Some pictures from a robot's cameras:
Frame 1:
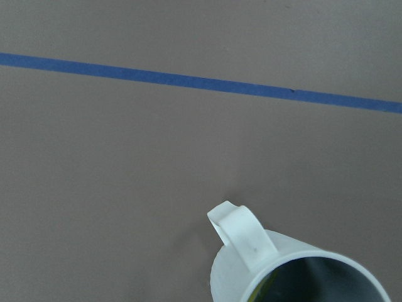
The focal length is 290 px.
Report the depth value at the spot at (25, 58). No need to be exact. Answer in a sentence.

From the look of it, the spot at (25, 58) is 23 cm from the camera.

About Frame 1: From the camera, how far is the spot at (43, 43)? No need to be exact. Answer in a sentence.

The image puts the spot at (43, 43) at a depth of 24 cm.

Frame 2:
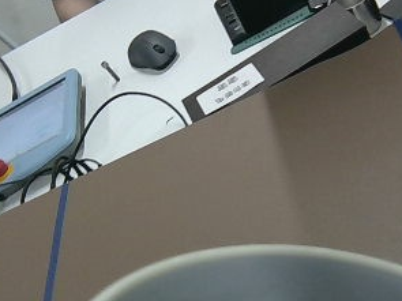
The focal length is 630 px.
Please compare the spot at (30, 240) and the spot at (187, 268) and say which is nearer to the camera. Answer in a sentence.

Of the two, the spot at (30, 240) and the spot at (187, 268), the one nearest the camera is the spot at (187, 268).

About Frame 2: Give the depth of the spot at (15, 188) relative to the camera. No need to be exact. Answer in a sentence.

Measured from the camera, the spot at (15, 188) is 96 cm away.

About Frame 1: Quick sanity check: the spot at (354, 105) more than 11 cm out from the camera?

Yep

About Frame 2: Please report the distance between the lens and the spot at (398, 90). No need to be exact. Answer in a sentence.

Seen from the camera, the spot at (398, 90) lies at a depth of 56 cm.

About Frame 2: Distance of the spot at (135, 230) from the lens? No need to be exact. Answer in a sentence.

The estimated depth of the spot at (135, 230) from the camera is 61 cm.

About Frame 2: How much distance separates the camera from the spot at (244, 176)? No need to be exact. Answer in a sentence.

The distance between the lens and the spot at (244, 176) is 58 cm.

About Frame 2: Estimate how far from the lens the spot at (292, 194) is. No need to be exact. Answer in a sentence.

Along the camera's viewing axis, the spot at (292, 194) is 54 cm out.

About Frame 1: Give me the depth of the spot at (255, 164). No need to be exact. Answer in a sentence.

The image puts the spot at (255, 164) at a depth of 24 cm.

